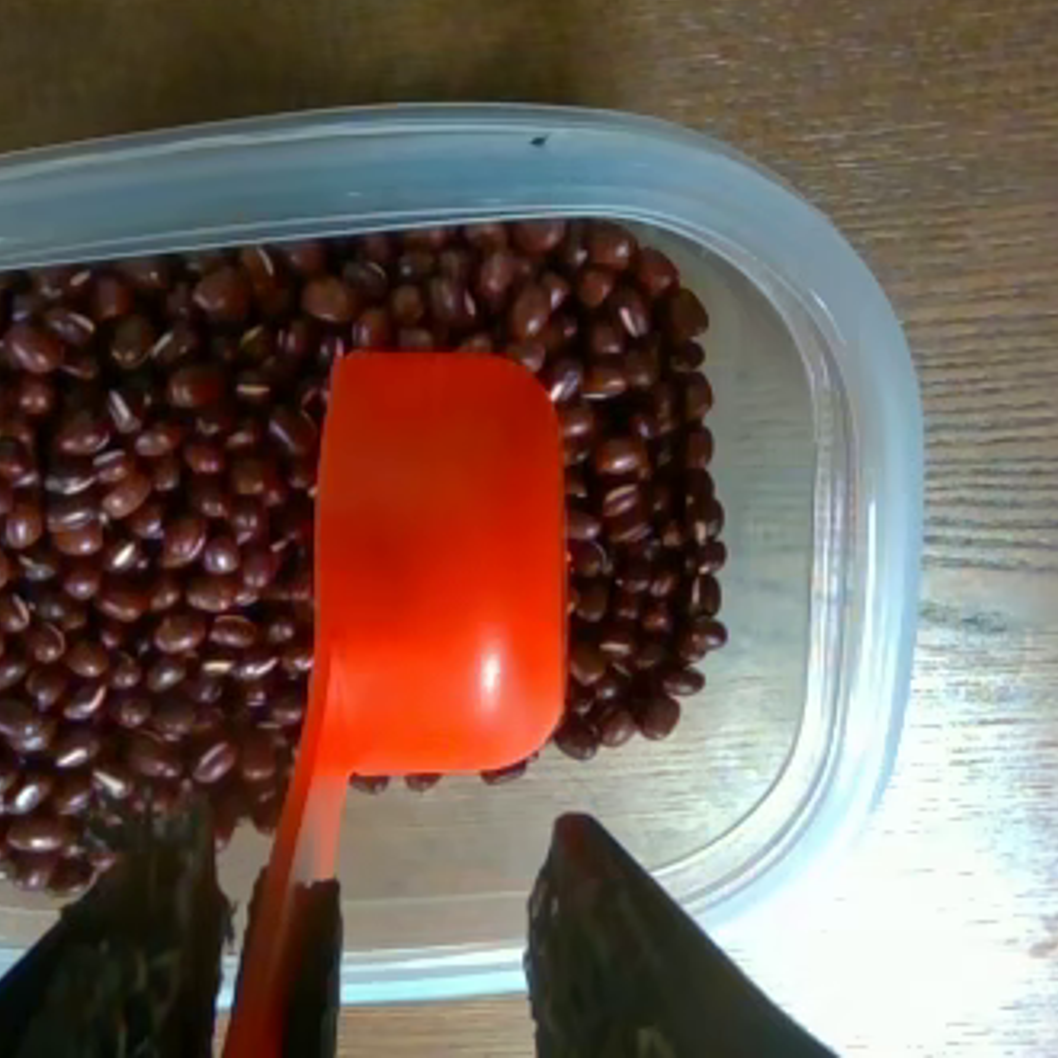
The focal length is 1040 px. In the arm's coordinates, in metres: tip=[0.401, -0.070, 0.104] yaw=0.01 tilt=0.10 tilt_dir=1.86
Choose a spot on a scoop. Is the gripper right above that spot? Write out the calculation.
Scoop: at (437, 530)
Going straight down, the gripper lands at: (396, 683)
Offset right in the image ≈ 0.004 m
Offset up in the image ≈ 0.018 m
Image right, in the arm's axes = (cos(yaw), sin(yaw)) = (cos(0.01), sin(0.01)) = (1.000, 0.010)
Image up, in the arm's axes = (-sin(yaw), cos(yaw)) = (-0.010, 1.000)
Move = offset right · image right + offset up · image up = 0.004 · (1.000, 0.010) + 0.018 · (-0.010, 1.000) = (0.004, 0.018) m
New position = tip + move = (0.401, -0.070) + (0.004, 0.018) = (0.405, -0.052) m
Distance to move = √(0.004² + 0.018²) = 0.018 m
Lined up (within 0.02 m)? 0.018 < 0.02, so yes
